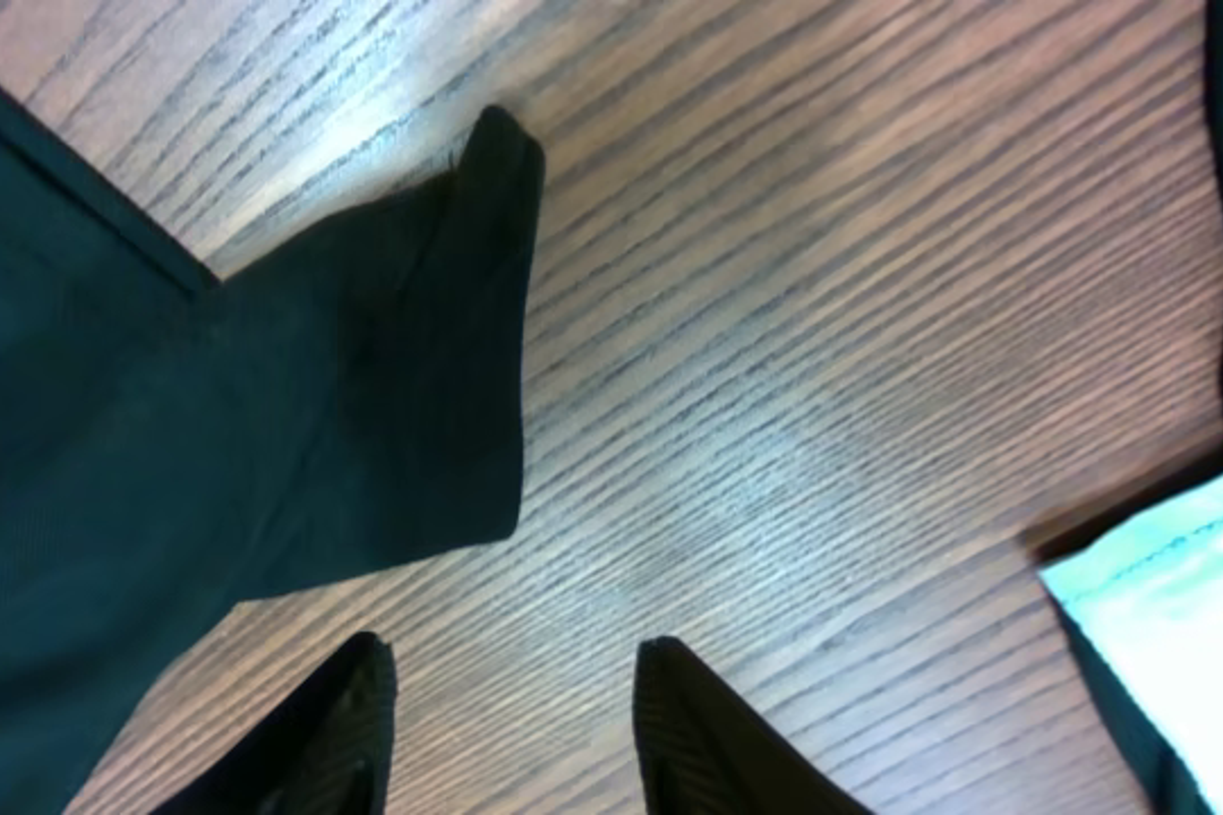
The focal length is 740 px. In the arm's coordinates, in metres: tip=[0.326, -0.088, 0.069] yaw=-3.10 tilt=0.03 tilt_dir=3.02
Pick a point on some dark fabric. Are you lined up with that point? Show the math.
Dark fabric: at (118, 449)
Spot straight below the gripper: (504, 419)
Offset right in the picture ~ -0.083 m
Offset up in the picture ~ -0.004 m
Picture right, in the arm's axes = (cos(yaw), sin(yaw)) = (cos(-3.10), sin(-3.10)) = (-0.999, -0.042)
Picture up, in the arm's axes = (-sin(yaw), cos(yaw)) = (0.042, -0.999)
Move = offset right * picture right + offset up * picture up = -0.083 * (-0.999, -0.042) + (-0.004) * (0.042, -0.999) = (0.083, 0.007) m
Goal = tip + move = (0.326, -0.088) + (0.083, 0.007) = (0.409, -0.081) m
Length of the move = sqrt(0.083**2 + 0.007**2) = 0.083 m
Lined up (within 0.02 m)? 0.083 >= 0.02, so no
